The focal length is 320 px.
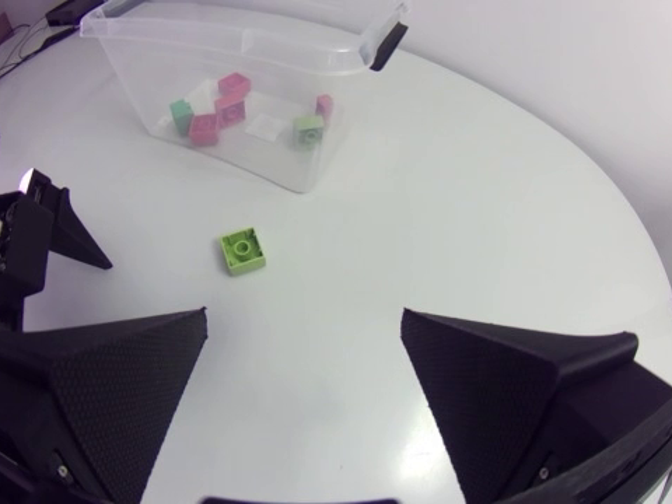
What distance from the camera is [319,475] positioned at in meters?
0.21

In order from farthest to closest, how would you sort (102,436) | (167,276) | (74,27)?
(74,27)
(167,276)
(102,436)

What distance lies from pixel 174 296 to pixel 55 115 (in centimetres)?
41.3

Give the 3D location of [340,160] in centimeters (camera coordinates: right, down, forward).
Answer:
(0.6, -10.2, 34.5)

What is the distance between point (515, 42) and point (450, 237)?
0.40 m

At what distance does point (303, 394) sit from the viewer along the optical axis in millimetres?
236

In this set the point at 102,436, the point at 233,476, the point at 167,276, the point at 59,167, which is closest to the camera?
the point at 102,436

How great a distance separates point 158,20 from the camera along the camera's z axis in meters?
0.16

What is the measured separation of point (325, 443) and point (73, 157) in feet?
1.45

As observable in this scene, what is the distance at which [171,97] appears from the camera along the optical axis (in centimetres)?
24.6

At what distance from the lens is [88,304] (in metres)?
0.23

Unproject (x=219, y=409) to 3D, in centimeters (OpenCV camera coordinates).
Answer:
(-9.0, 12.7, 22.0)

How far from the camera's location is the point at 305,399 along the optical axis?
0.23 m

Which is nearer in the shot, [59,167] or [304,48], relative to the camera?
[304,48]

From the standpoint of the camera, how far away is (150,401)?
2.48 inches

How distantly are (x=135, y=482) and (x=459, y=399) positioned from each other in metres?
0.08

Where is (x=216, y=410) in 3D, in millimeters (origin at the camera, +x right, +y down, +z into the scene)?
(-92, 128, 219)

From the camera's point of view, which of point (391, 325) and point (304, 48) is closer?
point (304, 48)

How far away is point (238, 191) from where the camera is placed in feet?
1.02

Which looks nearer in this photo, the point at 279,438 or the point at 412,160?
the point at 279,438

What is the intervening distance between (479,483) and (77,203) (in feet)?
1.35

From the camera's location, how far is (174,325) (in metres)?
0.08

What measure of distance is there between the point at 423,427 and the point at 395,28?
0.33 m
